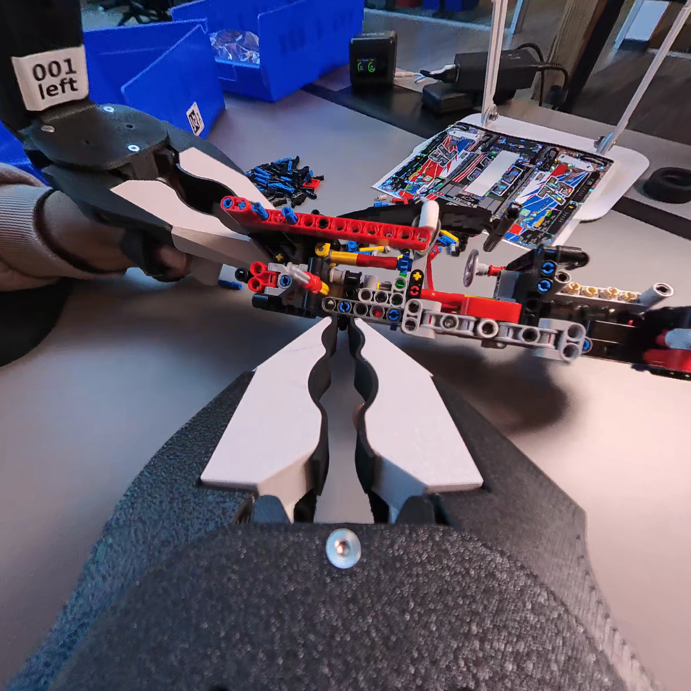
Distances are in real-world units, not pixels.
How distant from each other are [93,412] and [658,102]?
3.189 meters

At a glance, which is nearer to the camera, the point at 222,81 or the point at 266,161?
the point at 266,161

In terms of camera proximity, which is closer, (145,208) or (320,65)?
(145,208)

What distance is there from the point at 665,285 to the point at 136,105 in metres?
0.445

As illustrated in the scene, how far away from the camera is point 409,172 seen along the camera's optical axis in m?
0.343

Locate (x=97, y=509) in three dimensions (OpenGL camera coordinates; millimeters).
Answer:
(-149, -98, -174)

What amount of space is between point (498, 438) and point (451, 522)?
1.06 inches

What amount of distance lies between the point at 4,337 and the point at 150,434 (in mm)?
162

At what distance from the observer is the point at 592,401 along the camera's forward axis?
187mm

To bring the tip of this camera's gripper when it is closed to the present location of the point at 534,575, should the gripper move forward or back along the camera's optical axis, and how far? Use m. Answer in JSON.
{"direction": "back", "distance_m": 0.103}

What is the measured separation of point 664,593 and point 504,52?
23.88 inches

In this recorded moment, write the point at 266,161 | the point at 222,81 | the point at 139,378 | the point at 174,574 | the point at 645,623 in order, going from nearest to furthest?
the point at 174,574
the point at 645,623
the point at 139,378
the point at 266,161
the point at 222,81

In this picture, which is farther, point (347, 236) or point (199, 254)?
point (199, 254)

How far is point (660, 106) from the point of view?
1829 mm

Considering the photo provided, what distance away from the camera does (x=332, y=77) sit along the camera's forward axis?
54.9 cm

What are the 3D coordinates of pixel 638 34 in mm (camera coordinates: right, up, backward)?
(2313, 2455, -2285)

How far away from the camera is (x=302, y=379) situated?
93mm

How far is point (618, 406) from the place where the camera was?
7.25 inches

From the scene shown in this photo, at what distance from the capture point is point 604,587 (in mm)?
139

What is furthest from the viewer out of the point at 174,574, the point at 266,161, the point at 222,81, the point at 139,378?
the point at 222,81

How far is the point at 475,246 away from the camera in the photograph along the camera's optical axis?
0.894 ft

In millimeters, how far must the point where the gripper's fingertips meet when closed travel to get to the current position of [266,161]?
352

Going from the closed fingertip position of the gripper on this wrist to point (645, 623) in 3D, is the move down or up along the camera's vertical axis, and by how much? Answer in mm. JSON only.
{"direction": "down", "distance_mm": 140}

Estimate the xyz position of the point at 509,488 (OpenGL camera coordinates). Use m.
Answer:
(0.035, -0.031, -0.063)

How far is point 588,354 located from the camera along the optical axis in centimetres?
13.5

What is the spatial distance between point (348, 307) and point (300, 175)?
0.935 ft

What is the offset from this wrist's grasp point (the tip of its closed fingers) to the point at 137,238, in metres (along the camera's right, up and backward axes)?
(-0.125, 0.050, -0.022)
